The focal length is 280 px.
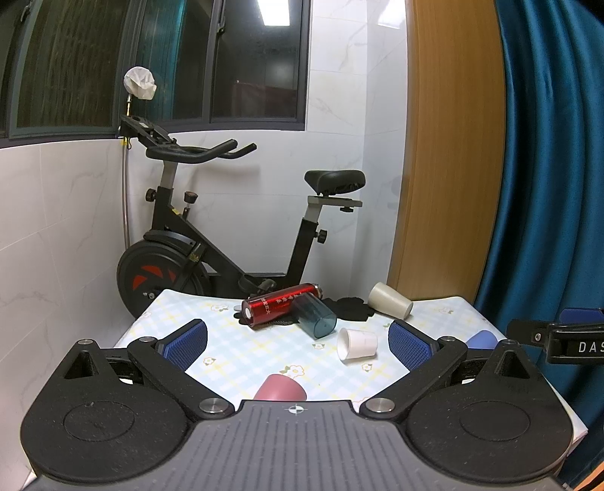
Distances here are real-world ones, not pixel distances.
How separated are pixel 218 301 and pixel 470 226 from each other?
709mm

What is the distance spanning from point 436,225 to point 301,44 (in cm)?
99.3

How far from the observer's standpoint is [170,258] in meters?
1.012

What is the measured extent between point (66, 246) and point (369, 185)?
3.930 feet

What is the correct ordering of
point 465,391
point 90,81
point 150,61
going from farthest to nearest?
point 150,61, point 90,81, point 465,391

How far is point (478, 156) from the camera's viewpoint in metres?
0.611

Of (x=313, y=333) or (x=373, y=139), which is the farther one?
(x=373, y=139)

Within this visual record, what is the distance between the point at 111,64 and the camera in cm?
90.4

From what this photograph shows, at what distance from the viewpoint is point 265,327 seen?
610mm

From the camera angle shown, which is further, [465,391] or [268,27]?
[268,27]

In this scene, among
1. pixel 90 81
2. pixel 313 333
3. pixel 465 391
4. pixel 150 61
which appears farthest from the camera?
pixel 150 61

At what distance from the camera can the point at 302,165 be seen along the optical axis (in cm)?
117.5

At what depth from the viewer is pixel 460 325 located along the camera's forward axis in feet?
1.986

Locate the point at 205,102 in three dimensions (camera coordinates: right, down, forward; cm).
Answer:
(-44.8, -72.0, 112.0)

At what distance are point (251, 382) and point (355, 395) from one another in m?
0.178

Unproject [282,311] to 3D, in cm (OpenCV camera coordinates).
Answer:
(-4.2, 12.0, 62.2)

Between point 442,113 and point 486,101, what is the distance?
0.536 feet

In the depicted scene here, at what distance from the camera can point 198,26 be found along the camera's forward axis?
3.197 feet

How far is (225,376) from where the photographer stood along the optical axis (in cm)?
45.8

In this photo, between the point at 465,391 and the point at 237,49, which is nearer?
the point at 465,391

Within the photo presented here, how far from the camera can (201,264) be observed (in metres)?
1.082

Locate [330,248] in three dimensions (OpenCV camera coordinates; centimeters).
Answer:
(13.4, -4.2, 132.6)

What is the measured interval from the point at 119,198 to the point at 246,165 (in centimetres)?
63.4
